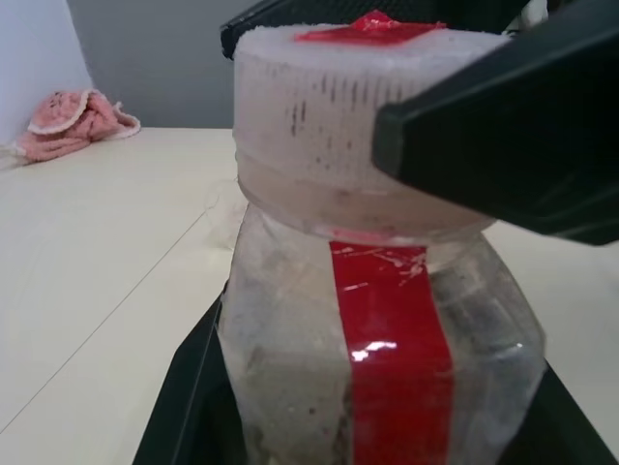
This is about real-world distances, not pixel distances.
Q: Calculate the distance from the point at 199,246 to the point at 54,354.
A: 5.5 inches
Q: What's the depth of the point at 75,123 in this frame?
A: 25.0 inches
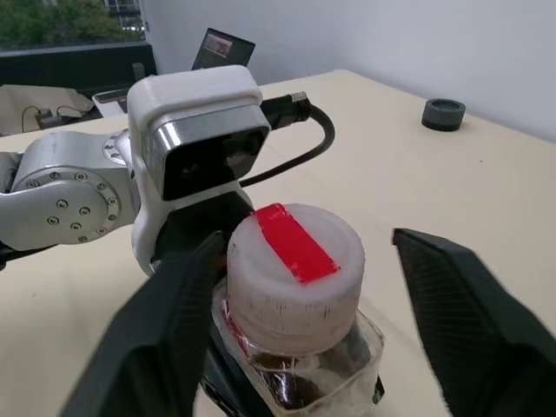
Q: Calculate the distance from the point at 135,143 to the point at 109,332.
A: 3.7 inches
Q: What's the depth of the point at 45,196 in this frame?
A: 7.8 inches
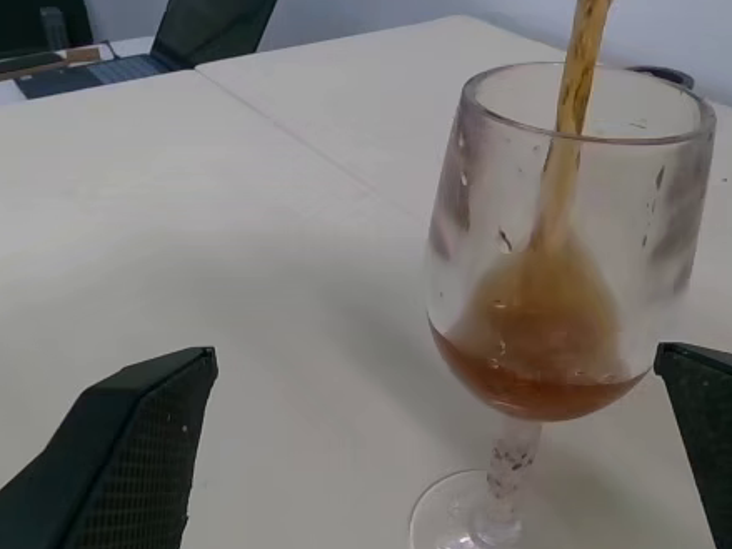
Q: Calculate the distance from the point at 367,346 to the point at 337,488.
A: 3.7 inches
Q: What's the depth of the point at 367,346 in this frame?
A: 14.0 inches
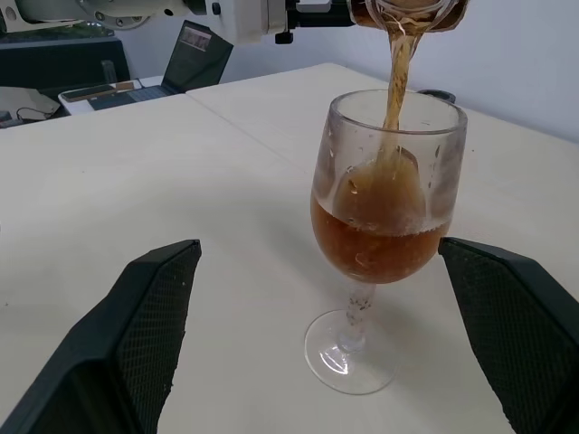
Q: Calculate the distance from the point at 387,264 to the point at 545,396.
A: 4.4 inches
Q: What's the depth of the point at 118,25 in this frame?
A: 9.8 inches
